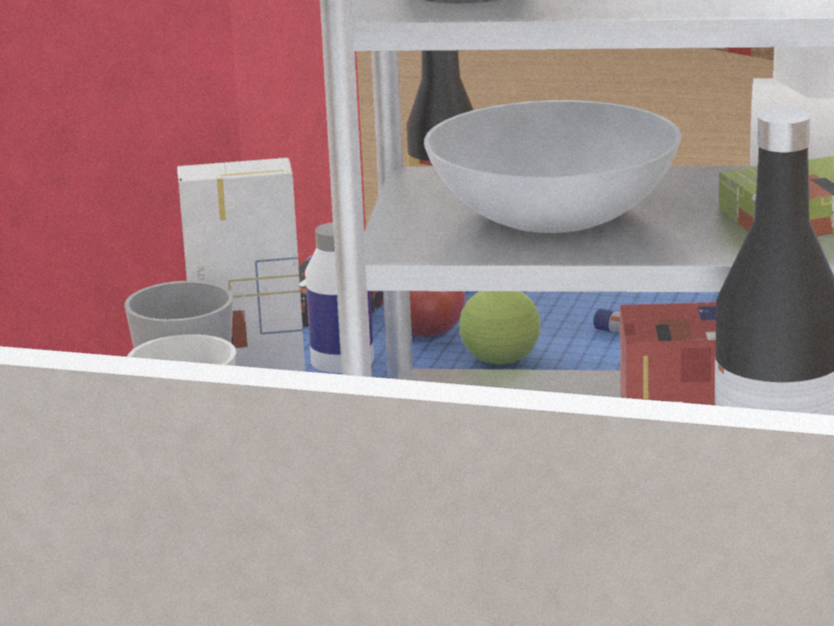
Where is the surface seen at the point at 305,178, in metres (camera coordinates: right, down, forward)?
(-0.142, -0.172, 2.885)

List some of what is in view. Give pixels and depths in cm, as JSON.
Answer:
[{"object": "box", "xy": [248, 253], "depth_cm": 166.0}]

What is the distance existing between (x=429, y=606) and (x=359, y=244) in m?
0.393

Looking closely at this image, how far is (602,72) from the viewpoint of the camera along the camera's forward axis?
5214 mm

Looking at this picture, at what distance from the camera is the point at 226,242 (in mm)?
1655

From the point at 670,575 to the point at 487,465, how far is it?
100mm

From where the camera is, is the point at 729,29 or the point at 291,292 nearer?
the point at 729,29

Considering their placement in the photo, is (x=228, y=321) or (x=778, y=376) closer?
(x=778, y=376)

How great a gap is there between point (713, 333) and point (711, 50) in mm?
3893

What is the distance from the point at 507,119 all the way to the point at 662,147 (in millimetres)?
119

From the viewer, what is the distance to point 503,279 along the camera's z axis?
4.751ft

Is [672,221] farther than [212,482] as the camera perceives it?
Yes

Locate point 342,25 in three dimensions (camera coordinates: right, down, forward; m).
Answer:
(-0.046, -0.176, 1.389)

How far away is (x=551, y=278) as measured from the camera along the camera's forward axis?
4.738 feet

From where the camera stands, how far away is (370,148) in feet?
15.597

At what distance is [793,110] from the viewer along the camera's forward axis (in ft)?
4.300

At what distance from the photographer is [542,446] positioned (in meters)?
1.051

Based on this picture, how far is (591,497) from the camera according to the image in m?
1.053
